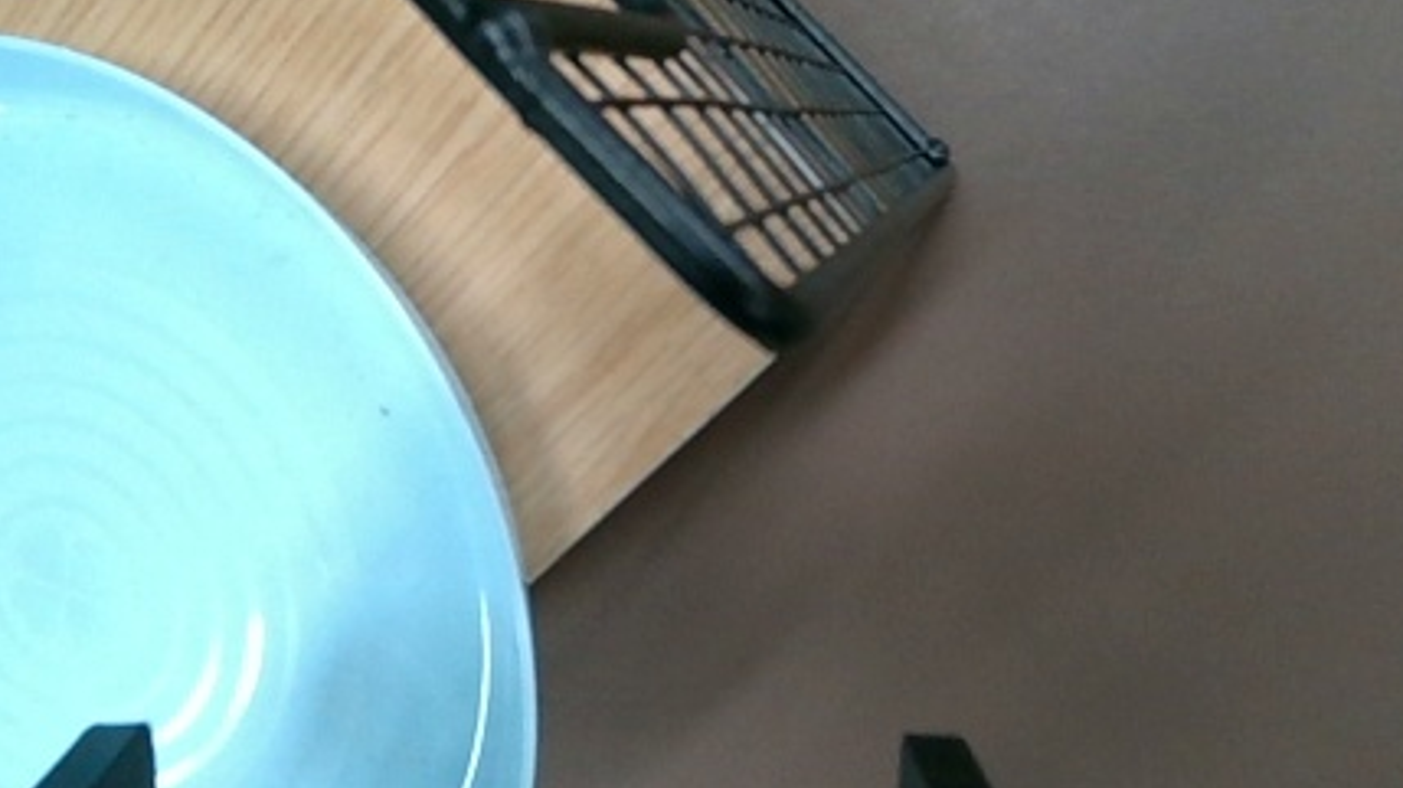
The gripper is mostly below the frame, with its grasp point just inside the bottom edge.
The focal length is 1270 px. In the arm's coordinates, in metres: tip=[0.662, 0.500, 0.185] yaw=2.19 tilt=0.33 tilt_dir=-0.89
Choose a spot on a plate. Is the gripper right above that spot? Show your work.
Plate: at (1, 420)
Where the gripper would land: (803, 430)
Offset right in the image ≈ -0.108 m
Offset up in the image ≈ 0.034 m
Image right, in the arm's axes = (cos(yaw), sin(yaw)) = (cos(2.19), sin(2.19)) = (-0.580, 0.814)
Image up, in the arm's axes = (-sin(yaw), cos(yaw)) = (-0.814, -0.580)
Move = offset right × image right + offset up × image up = -0.108 × (-0.580, 0.814) + 0.034 × (-0.814, -0.580) = (0.035, -0.108) m
New position = tip + move = (0.662, 0.500) + (0.035, -0.108) = (0.697, 0.392) m
Distance to move = √(0.035² + (-0.108)²) = 0.114 m
Lined up (within 0.02 m)? 0.114 ≥ 0.02, so no
